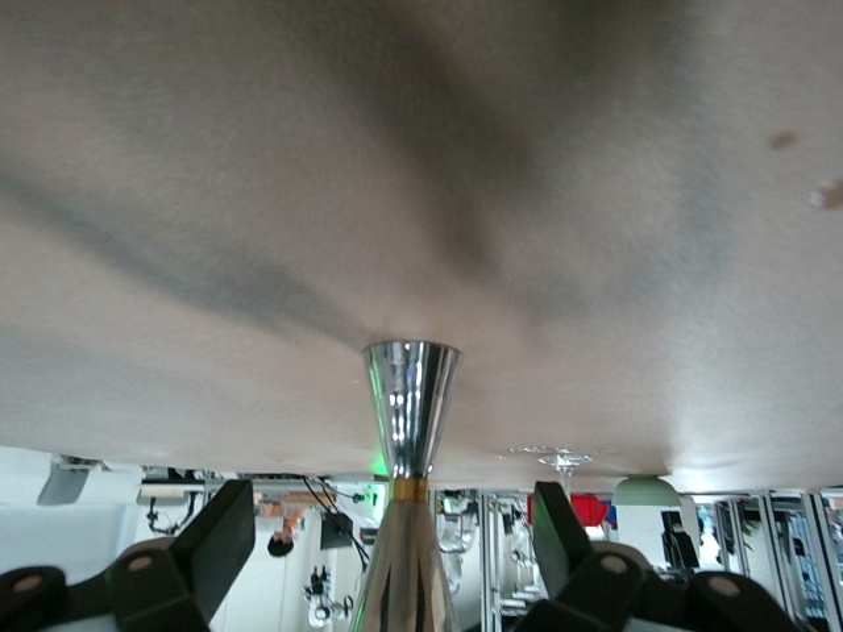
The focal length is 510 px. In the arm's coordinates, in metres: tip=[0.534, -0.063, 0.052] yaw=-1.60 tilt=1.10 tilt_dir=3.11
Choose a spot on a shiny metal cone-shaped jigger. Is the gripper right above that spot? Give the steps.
Shiny metal cone-shaped jigger: at (405, 598)
Going straight down, the gripper lands at: (393, 514)
Offset right in the picture ≈ 0.004 m
Offset up in the picture ≈ -0.004 m
Picture right, in the arm's axes = (cos(yaw), sin(yaw)) = (cos(-1.60), sin(-1.60)) = (-0.029, -1.000)
Picture up, in the arm's axes = (-sin(yaw), cos(yaw)) = (1.000, -0.029)
Move = offset right · picture right + offset up · picture up = 0.004 · (-0.029, -1.000) + (-0.004) · (1.000, -0.029) = (-0.004, -0.004) m
New position = tip + move = (0.534, -0.063) + (-0.004, -0.004) = (0.530, -0.067) m
Length of the move = √((-0.004)² + (-0.004)²) = 0.006 m
Lined up (within 0.02 m)? 0.006 < 0.02, so yes
